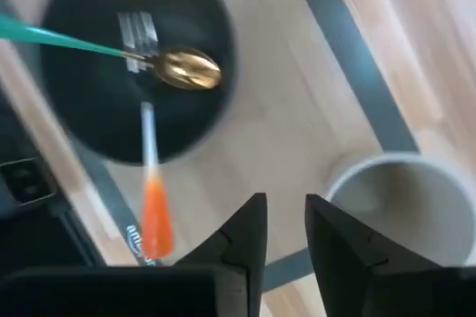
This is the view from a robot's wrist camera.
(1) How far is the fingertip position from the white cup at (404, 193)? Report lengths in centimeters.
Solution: approx. 18.8 centimeters
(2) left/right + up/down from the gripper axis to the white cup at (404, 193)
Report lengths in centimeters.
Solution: right 11.6 centimeters, down 6.5 centimeters
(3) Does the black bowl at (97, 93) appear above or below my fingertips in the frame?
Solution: above
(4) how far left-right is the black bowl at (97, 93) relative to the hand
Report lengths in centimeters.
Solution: left 14.4 centimeters
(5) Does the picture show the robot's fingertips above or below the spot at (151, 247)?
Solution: above
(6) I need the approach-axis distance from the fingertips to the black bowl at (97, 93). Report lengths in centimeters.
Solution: approx. 14.7 centimeters
